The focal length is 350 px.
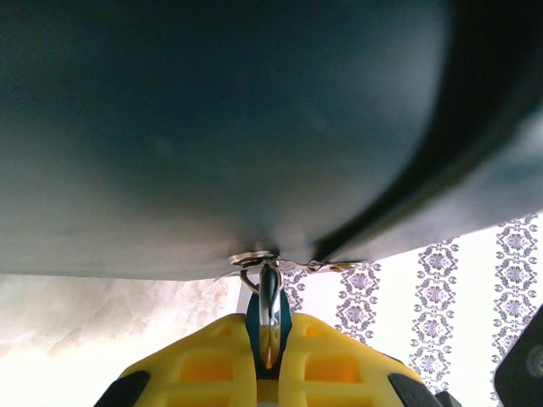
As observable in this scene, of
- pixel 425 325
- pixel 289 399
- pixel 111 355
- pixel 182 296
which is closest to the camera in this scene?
pixel 289 399

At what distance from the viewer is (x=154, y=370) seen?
6.3cm

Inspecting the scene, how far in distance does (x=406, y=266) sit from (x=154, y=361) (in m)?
0.638

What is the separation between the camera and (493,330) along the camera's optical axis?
1.972 feet

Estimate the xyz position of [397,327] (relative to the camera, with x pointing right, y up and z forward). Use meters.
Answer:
(0.225, -0.222, 0.613)

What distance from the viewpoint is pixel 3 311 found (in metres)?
0.102

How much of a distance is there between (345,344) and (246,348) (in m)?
0.022

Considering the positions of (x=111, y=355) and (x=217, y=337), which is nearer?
(x=217, y=337)

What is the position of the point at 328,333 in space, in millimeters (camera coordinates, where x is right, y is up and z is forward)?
(13, -31, 81)

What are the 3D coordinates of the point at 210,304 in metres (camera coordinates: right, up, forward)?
(-0.066, -0.110, 0.372)

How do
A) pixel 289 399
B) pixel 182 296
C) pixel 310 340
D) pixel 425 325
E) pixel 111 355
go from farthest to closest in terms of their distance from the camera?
pixel 425 325 > pixel 182 296 > pixel 111 355 > pixel 310 340 > pixel 289 399

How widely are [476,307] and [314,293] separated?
288 mm

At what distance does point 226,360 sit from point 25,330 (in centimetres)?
8.4

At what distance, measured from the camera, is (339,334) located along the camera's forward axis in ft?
0.263

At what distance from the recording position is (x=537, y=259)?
62.4 cm

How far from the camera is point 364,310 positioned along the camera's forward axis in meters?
0.623

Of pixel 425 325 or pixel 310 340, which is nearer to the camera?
pixel 310 340

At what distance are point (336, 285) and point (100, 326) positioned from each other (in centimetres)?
52.7

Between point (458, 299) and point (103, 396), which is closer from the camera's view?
point (103, 396)

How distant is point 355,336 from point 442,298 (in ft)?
0.560

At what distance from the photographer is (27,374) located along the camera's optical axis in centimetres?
11.6

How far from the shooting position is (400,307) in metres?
0.621

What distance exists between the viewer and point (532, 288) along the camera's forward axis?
0.613 metres
